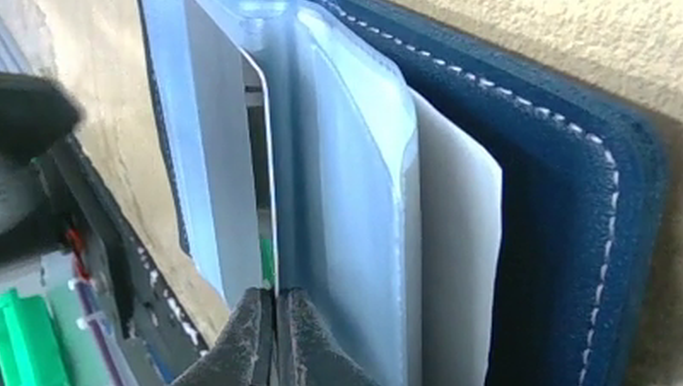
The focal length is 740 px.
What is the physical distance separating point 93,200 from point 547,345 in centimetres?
31.6

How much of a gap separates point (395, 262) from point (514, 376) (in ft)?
0.074

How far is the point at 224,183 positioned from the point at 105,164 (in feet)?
0.662

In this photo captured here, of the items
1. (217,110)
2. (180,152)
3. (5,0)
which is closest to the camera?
(217,110)

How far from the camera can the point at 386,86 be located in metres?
0.101

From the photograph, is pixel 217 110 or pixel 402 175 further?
pixel 217 110

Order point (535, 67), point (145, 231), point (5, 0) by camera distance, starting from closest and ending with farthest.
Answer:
point (535, 67), point (145, 231), point (5, 0)

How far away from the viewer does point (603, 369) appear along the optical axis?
8.7 cm

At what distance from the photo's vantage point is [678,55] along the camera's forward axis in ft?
0.246

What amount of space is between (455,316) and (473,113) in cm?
2.9

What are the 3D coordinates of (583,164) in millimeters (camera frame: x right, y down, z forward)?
(25, -3, 81)

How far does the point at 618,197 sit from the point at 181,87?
0.115 metres

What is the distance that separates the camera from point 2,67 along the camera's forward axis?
0.549 metres

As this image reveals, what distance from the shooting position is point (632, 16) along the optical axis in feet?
0.257

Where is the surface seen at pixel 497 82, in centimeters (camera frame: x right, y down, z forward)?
(1.8, -1.3, 8.9)

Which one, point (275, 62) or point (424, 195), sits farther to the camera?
point (275, 62)

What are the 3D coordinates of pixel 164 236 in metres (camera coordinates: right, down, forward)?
(-0.069, 0.017, 0.284)

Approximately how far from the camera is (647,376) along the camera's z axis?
91mm

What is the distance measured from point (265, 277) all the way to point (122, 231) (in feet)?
0.686

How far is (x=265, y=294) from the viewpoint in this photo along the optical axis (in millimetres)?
134

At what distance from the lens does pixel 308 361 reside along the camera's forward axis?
3.91 inches

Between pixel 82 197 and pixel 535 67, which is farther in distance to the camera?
pixel 82 197

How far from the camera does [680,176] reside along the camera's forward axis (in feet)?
0.259
